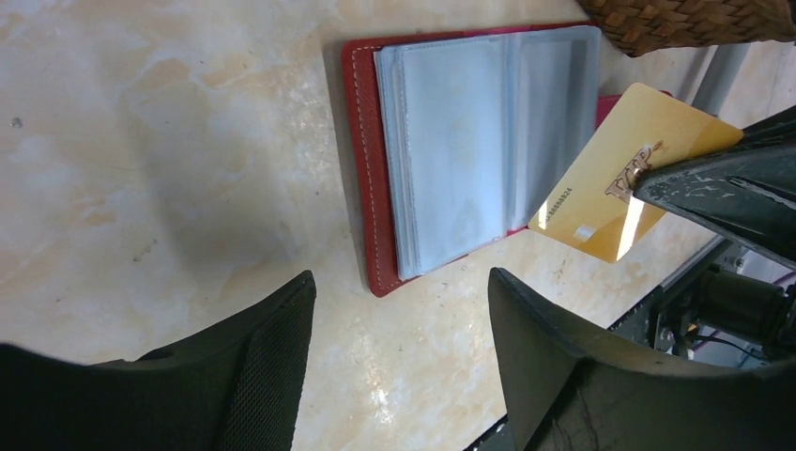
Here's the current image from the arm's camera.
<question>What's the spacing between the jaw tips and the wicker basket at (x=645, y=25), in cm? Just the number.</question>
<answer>18.0</answer>
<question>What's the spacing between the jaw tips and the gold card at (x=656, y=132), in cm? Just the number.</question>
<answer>12.9</answer>
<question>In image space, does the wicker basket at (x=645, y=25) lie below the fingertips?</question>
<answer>no</answer>
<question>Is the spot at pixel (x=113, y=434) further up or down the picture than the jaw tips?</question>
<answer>down</answer>
